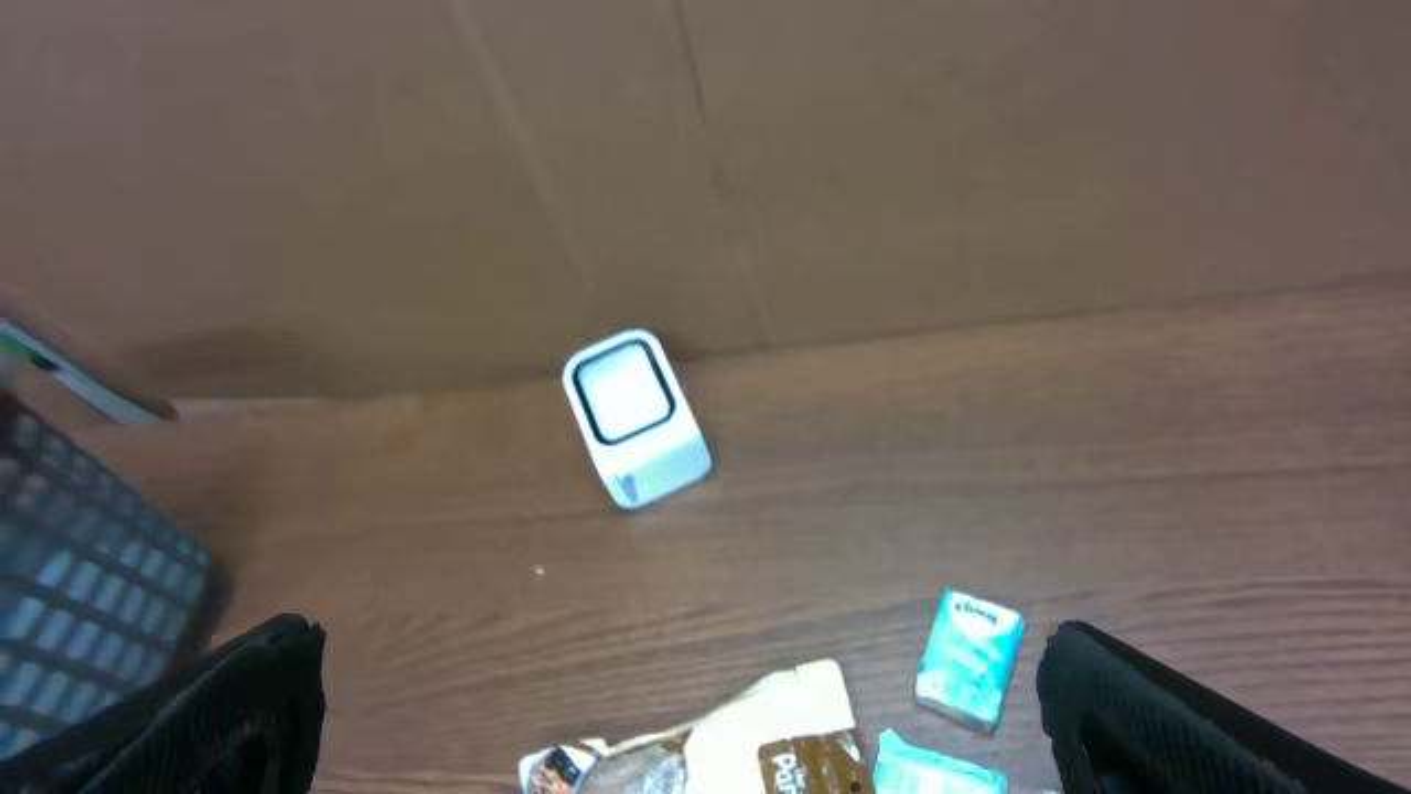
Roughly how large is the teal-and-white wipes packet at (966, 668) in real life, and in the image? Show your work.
Physical size: about 7.6 cm
Edges: (952, 717), (985, 603)
Apparent size = sqrt((985 - 952)^2 + (717 - 603)^2) = 119 px
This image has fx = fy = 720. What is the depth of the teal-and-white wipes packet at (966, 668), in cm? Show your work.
Depth = focal length * physical size / apparent size = 720 * 7.6 / 119 = 46.0 cm
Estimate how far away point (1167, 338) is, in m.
0.590
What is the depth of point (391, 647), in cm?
59.4
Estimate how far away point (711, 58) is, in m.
0.480
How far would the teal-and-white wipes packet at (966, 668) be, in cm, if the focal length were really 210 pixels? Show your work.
Depth = focal length * physical size / apparent size = 210 * 7.6 / 119 = 13.4 cm
